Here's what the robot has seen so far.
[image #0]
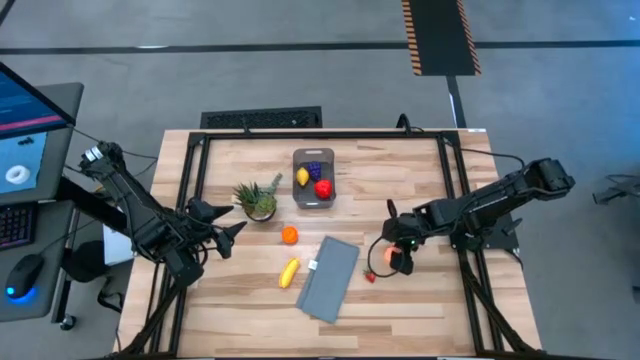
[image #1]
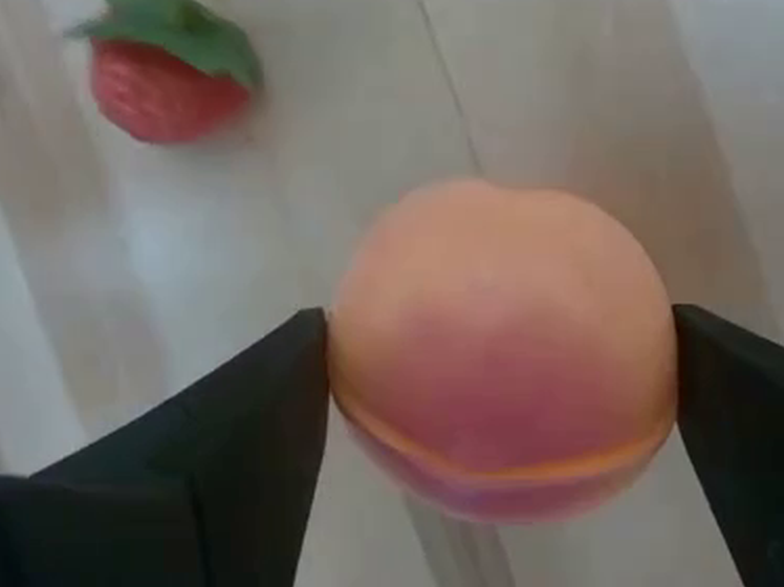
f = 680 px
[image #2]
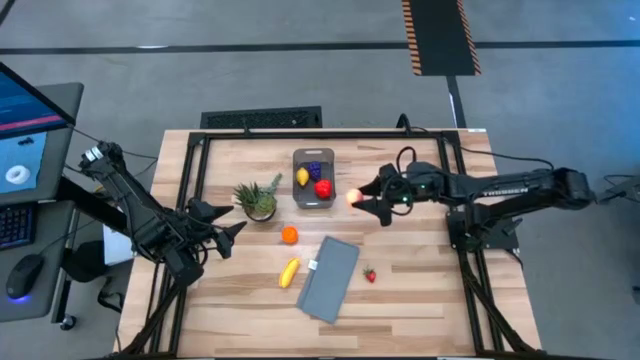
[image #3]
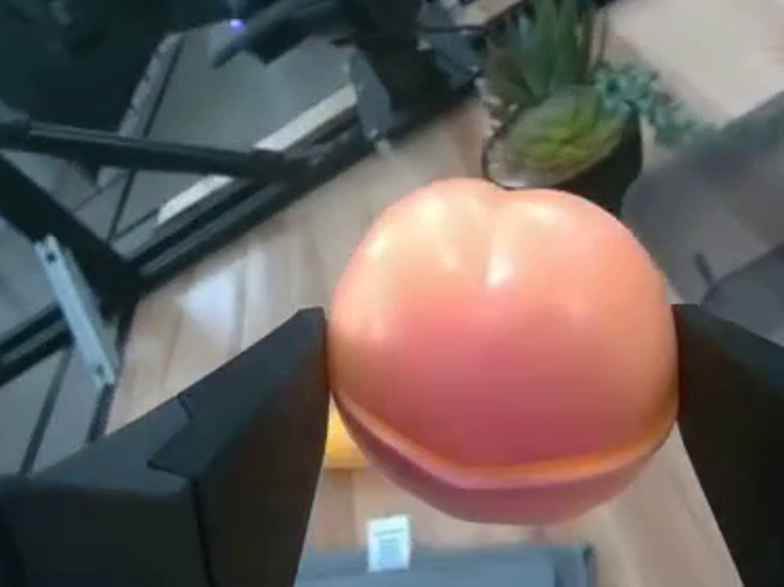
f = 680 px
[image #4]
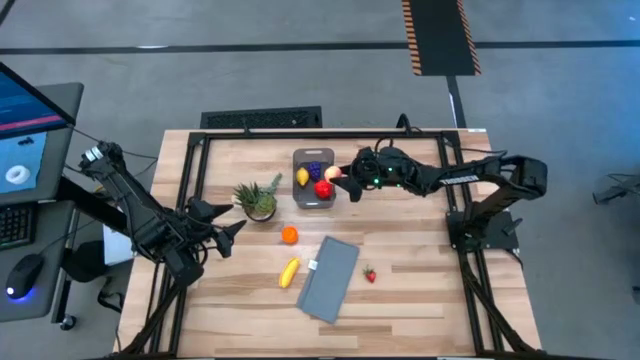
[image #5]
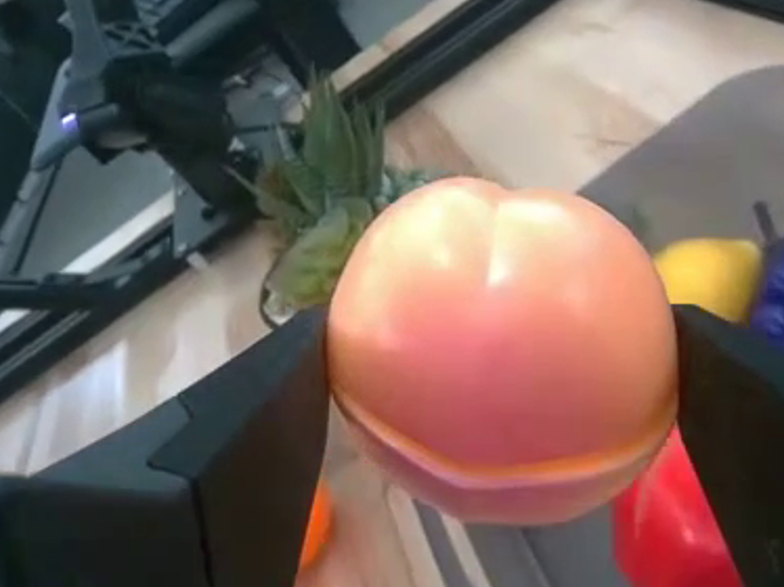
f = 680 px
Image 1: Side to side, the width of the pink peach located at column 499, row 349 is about five centimetres.
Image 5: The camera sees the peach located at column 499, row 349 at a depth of nine centimetres.
